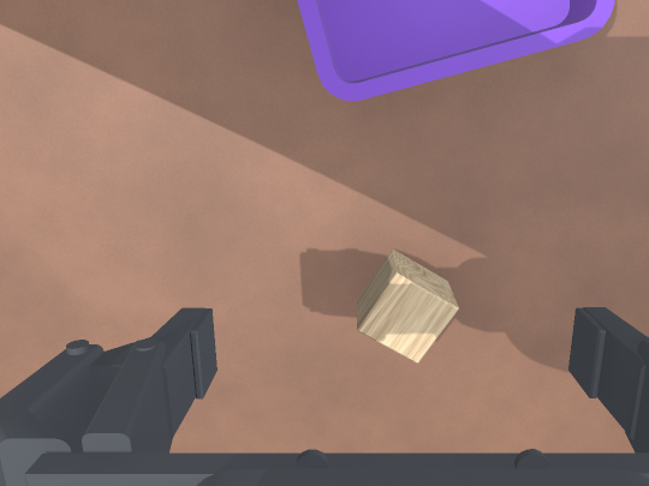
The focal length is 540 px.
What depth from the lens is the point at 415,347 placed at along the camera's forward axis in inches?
8.36

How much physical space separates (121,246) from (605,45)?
0.211 meters

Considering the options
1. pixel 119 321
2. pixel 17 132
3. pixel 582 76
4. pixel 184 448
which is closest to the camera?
pixel 582 76

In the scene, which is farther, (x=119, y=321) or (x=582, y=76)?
(x=119, y=321)

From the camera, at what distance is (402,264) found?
0.710 feet

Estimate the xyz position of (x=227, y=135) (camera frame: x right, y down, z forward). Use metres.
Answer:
(-0.038, -0.043, 0.219)

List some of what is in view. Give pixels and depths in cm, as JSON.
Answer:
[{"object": "block", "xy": [405, 306], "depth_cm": 20.7}]

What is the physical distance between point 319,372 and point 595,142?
156 millimetres

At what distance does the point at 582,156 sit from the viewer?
0.213 meters

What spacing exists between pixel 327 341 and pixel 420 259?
0.187 ft

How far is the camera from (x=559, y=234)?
22.4 centimetres

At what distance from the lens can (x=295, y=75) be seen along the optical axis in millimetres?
210

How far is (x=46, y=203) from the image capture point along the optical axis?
23.2 centimetres

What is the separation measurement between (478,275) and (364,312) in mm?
55

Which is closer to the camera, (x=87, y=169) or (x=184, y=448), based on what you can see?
(x=87, y=169)

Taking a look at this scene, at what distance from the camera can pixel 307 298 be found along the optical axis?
24.0cm

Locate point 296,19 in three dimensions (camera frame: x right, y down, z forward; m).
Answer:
(-0.010, -0.083, 0.203)

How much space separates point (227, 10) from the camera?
0.668ft
